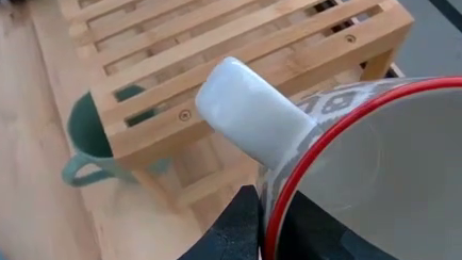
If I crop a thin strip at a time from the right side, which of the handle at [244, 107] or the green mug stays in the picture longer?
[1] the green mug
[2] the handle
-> [1] the green mug
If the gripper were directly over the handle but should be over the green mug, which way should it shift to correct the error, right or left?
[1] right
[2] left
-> [2] left
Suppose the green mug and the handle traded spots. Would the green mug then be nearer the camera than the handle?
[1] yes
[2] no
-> [1] yes
